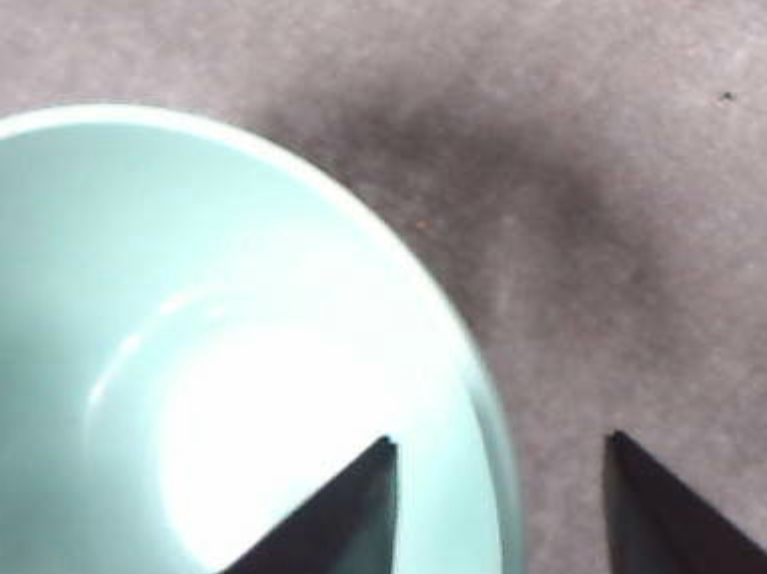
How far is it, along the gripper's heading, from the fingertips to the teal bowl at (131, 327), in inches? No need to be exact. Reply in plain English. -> The approach depth from the fingertips to the teal bowl at (131, 327) is about 2 inches.
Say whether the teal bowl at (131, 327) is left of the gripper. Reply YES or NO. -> YES.
